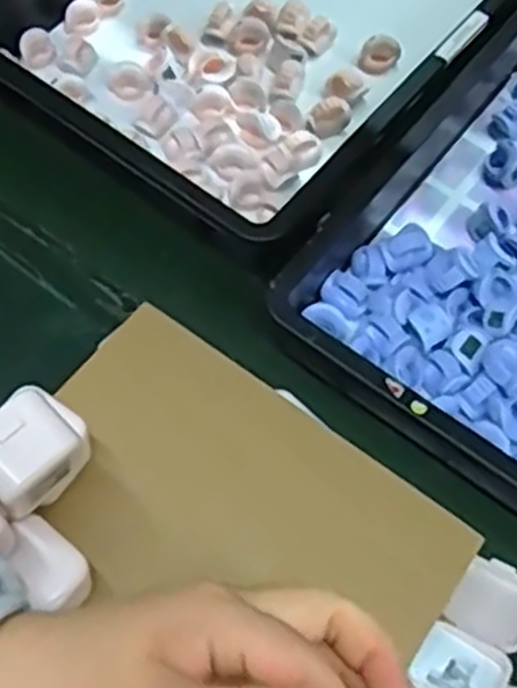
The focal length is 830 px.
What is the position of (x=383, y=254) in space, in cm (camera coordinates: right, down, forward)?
(9.8, -7.1, 66.5)

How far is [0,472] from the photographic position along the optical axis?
0.44 metres

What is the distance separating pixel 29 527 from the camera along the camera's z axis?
473 millimetres

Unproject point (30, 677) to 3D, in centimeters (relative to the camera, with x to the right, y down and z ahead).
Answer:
(-7.1, 10.3, 26.0)

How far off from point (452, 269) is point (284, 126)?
8.15 inches

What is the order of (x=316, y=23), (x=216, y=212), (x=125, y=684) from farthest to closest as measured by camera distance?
(x=316, y=23), (x=216, y=212), (x=125, y=684)

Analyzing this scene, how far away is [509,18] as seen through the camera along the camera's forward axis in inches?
29.02

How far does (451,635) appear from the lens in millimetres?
534

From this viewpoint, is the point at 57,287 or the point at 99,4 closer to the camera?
the point at 57,287

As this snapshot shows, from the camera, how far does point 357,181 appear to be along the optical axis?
0.65 metres

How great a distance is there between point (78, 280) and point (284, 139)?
21.8 centimetres

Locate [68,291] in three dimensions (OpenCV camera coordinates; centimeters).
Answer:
(-15.5, -4.3, 66.9)

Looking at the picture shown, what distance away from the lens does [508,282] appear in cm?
65.5

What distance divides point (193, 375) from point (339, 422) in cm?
11.9

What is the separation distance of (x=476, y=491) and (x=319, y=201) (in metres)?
0.24

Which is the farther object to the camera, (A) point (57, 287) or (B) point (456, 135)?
(B) point (456, 135)

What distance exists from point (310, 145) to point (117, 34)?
23.4 centimetres

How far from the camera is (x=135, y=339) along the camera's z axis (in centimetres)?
59.9

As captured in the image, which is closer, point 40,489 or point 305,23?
point 40,489

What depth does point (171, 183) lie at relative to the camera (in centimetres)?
63.7

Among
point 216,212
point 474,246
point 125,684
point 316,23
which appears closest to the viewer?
point 125,684

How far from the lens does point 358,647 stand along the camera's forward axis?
0.961ft

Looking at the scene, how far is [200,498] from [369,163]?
290 mm
